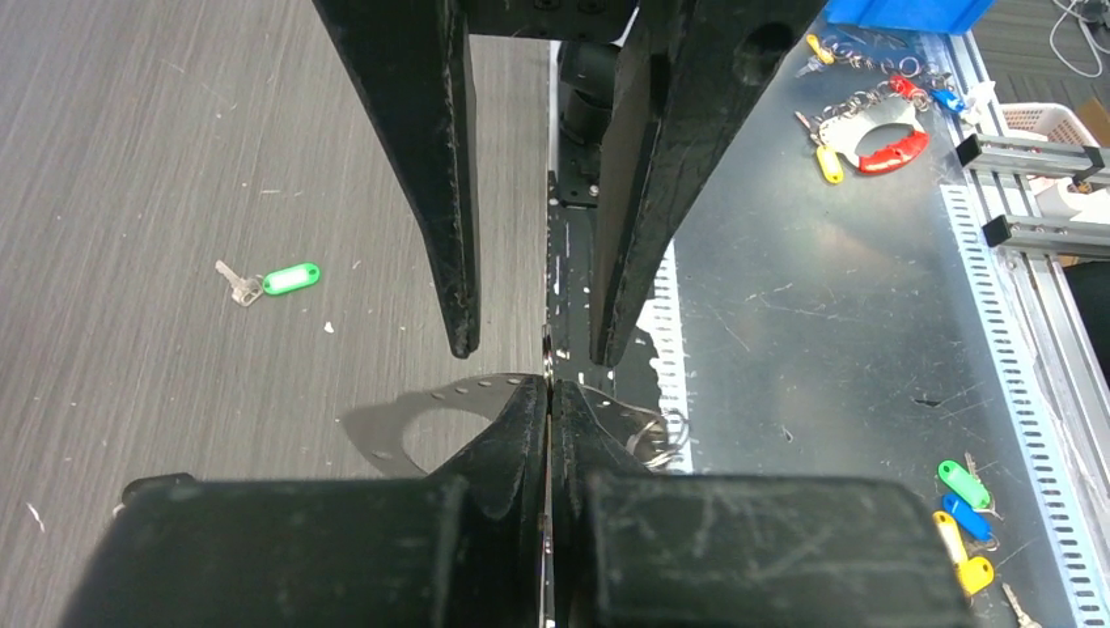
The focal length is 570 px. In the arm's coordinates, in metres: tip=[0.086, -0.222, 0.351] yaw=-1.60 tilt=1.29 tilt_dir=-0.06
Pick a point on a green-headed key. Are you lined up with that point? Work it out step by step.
Green-headed key: pixel (288, 278)
Going straight down, the gripper lands at: (501, 508)
Offset right in the image ≈ -0.197 m
Offset up in the image ≈ 0.190 m
Image right, in the arm's axes = (cos(yaw), sin(yaw)) = (cos(-1.60), sin(-1.60)) = (-0.029, -1.000)
Image up, in the arm's axes = (-sin(yaw), cos(yaw)) = (1.000, -0.029)
Move = offset right × image right + offset up × image up = -0.197 × (-0.029, -1.000) + 0.190 × (1.000, -0.029) = (0.196, 0.191) m
Goal = tip + move = (0.086, -0.222) + (0.196, 0.191) = (0.282, -0.031) m
Length of the move = √(0.196² + 0.191²) = 0.274 m
Lined up (within 0.02 m)? 0.274 ≥ 0.02, so no
